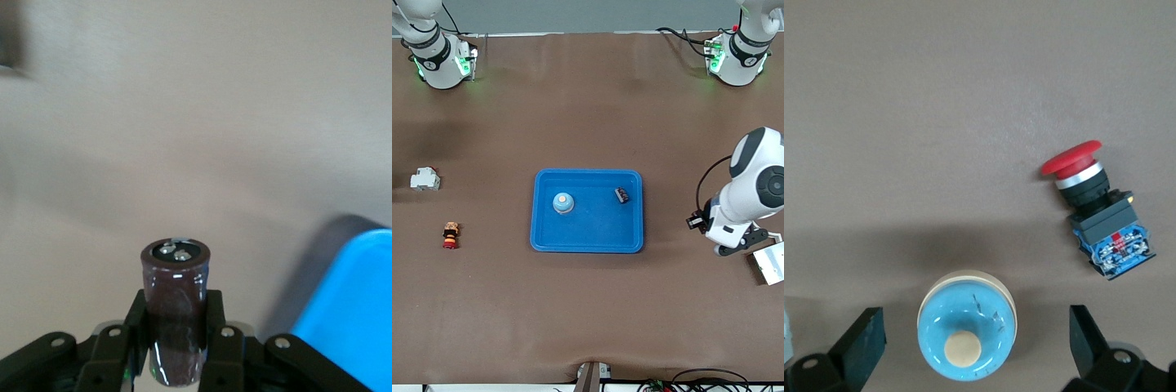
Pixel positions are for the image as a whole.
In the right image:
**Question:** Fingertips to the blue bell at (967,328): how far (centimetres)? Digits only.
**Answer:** 1.7

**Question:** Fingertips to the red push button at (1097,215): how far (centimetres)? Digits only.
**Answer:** 8.5

